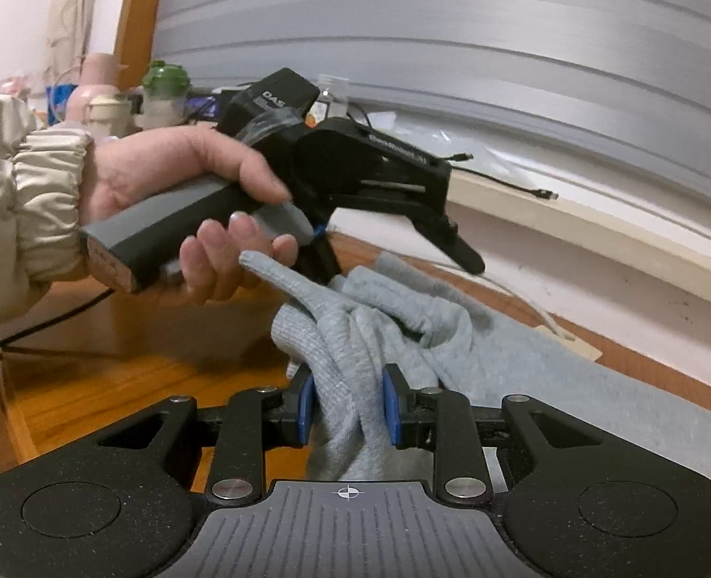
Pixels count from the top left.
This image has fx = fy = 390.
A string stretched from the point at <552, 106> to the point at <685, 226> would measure 22 cm.
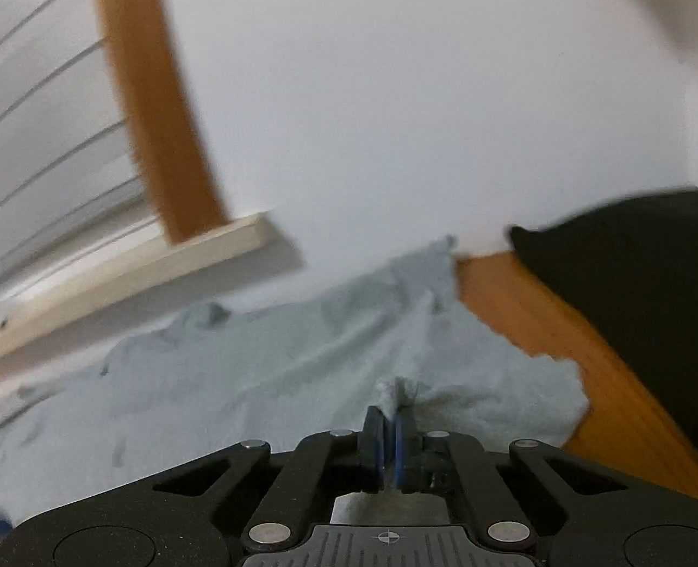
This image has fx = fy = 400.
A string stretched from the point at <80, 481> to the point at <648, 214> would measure 63 cm.
